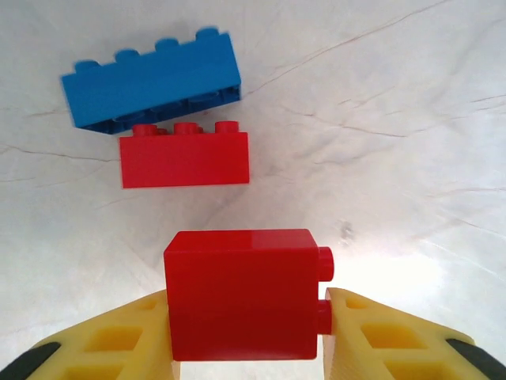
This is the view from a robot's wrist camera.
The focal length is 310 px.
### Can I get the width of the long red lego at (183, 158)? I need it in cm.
About 2.4 centimetres across.

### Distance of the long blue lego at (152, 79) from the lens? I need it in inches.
4.4 inches.

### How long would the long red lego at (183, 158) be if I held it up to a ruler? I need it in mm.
I'd say 47 millimetres.

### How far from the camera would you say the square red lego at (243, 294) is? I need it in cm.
About 7.7 centimetres from the camera.

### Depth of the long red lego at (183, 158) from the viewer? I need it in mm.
115 millimetres, roughly.

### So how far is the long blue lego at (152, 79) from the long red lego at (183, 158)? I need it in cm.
Best guess: 3.0 centimetres.

